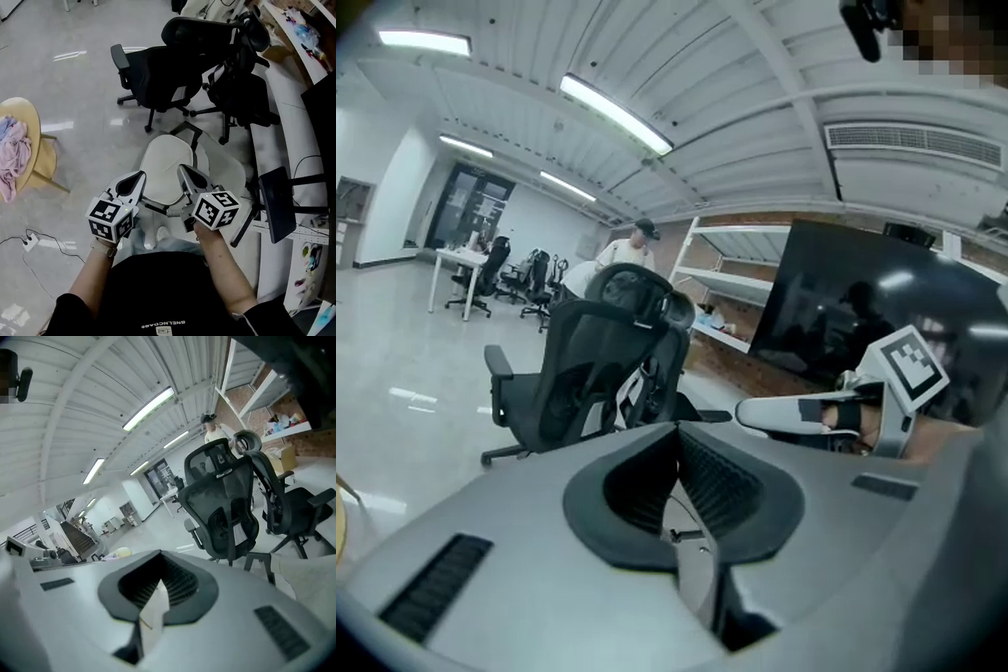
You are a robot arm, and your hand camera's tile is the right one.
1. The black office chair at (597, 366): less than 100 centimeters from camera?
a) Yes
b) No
a) Yes
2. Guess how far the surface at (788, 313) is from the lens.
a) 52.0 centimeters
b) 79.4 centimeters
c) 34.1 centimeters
b) 79.4 centimeters
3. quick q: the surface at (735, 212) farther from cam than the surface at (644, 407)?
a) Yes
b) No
a) Yes
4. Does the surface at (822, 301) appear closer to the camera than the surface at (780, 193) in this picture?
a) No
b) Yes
b) Yes
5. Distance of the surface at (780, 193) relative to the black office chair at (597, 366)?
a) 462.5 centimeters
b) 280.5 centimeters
b) 280.5 centimeters
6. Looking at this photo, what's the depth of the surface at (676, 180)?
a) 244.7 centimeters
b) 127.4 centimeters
a) 244.7 centimeters
